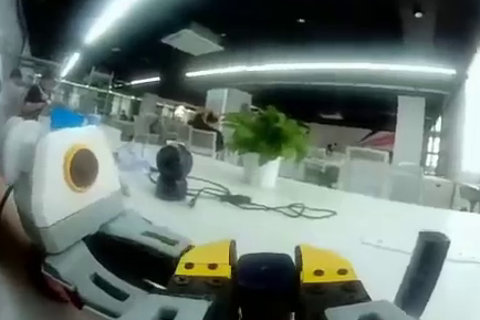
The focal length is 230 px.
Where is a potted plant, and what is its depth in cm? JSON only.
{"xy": [265, 137], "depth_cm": 85.9}
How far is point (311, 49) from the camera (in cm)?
368.1
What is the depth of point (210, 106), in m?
4.996
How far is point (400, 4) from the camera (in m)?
2.148
